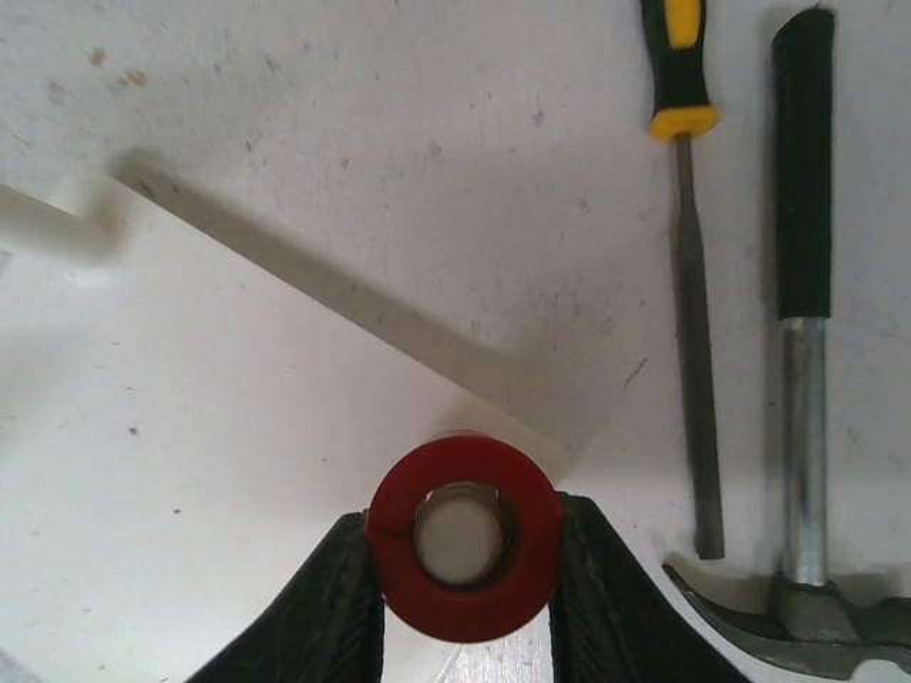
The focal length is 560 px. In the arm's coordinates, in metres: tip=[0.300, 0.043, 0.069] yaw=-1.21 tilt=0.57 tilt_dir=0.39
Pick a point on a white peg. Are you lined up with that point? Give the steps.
White peg: pixel (459, 538)
Going straight down, the gripper lands at: (456, 529)
Offset right in the image ≈ 0.000 m
Offset up in the image ≈ 0.001 m
Image right, in the arm's axes = (cos(yaw), sin(yaw)) = (cos(-1.21), sin(-1.21)) = (0.353, -0.936)
Image up, in the arm's axes = (-sin(yaw), cos(yaw)) = (0.936, 0.353)
Move = offset right × image right + offset up × image up = 0.000 × (0.353, -0.936) + 0.001 × (0.936, 0.353) = (0.001, 0.000) m
New position = tip + move = (0.300, 0.043) + (0.001, 0.000) = (0.301, 0.043) m
Distance to move = √(0.001² + 0.000²) = 0.001 m
Lined up (within 0.02 m)? 0.001 < 0.02, so yes
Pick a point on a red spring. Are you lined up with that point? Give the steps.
Red spring: pixel (463, 616)
Going straight down, the gripper lands at: (456, 529)
Offset right in the image ≈ 0.002 m
Offset up in the image ≈ -0.010 m
Image right, in the arm's axes = (cos(yaw), sin(yaw)) = (cos(-1.21), sin(-1.21)) = (0.353, -0.936)
Image up, in the arm's axes = (-sin(yaw), cos(yaw)) = (0.936, 0.353)
Move = offset right × image right + offset up × image up = 0.002 × (0.353, -0.936) + (-0.010) × (0.936, 0.353) = (-0.009, -0.005) m
New position = tip + move = (0.300, 0.043) + (-0.009, -0.005) = (0.291, 0.038) m
Distance to move = √((-0.009)² + (-0.005)²) = 0.010 m
Lined up (within 0.02 m)? 0.010 < 0.02, so yes
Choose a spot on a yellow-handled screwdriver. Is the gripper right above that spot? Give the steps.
Yellow-handled screwdriver: pixel (683, 214)
Going straight down, the gripper lands at: (456, 529)
Offset right in the image ≈ 0.062 m
Offset up in the image ≈ 0.073 m
Image right, in the arm's axes = (cos(yaw), sin(yaw)) = (cos(-1.21), sin(-1.21)) = (0.353, -0.936)
Image up, in the arm's axes = (-sin(yaw), cos(yaw)) = (0.936, 0.353)
Move = offset right × image right + offset up × image up = 0.062 × (0.353, -0.936) + 0.073 × (0.936, 0.353) = (0.090, -0.032) m
New position = tip + move = (0.300, 0.043) + (0.090, -0.032) = (0.390, 0.011) m
Distance to move = √(0.090² + (-0.032)²) = 0.096 m
Lined up (within 0.02 m)? 0.096 ≥ 0.02, so no
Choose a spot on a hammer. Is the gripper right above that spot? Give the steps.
Hammer: pixel (800, 357)
Going straight down, the gripper lands at: (456, 529)
Offset right in the image ≈ 0.088 m
Offset up in the image ≈ 0.032 m
Image right, in the arm's axes = (cos(yaw), sin(yaw)) = (cos(-1.21), sin(-1.21)) = (0.353, -0.936)
Image up, in the arm's axes = (-sin(yaw), cos(yaw)) = (0.936, 0.353)
Move = offset right × image right + offset up × image up = 0.088 × (0.353, -0.936) + 0.032 × (0.936, 0.353) = (0.061, -0.071) m
New position = tip + move = (0.300, 0.043) + (0.061, -0.071) = (0.361, -0.028) m
Distance to move = √(0.061² + (-0.071)²) = 0.094 m
Lined up (within 0.02 m)? 0.094 ≥ 0.02, so no
